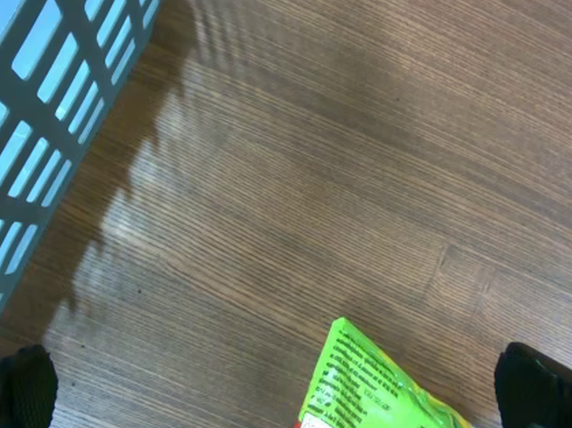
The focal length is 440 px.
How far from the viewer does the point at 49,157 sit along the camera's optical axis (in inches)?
7.68

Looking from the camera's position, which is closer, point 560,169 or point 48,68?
point 48,68

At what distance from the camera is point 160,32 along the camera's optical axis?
29.3cm

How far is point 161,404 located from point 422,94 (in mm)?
265

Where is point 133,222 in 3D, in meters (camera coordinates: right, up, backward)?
(-0.095, -0.006, -0.274)

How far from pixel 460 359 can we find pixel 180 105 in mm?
246

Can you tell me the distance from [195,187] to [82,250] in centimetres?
7.9

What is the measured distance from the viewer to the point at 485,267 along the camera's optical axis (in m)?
0.300

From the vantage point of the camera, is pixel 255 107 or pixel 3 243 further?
pixel 255 107

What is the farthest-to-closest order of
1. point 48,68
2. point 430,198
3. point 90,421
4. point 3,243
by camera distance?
1. point 430,198
2. point 90,421
3. point 3,243
4. point 48,68

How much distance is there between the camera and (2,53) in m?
0.124

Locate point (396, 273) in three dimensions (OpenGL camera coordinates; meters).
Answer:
(0.072, -0.039, -0.292)

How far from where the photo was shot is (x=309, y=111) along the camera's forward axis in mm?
299

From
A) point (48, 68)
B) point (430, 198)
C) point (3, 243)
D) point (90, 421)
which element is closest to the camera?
point (48, 68)

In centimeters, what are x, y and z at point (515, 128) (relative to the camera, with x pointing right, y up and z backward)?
(16.3, 6.1, -31.7)

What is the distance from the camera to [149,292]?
0.886ft

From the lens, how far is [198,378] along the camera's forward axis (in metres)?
0.267

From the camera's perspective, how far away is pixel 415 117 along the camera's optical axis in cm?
30.8

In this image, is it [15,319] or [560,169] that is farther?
[560,169]

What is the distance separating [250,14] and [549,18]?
8.83 inches

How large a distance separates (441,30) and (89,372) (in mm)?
328

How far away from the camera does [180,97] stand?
0.947ft

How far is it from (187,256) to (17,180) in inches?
4.70
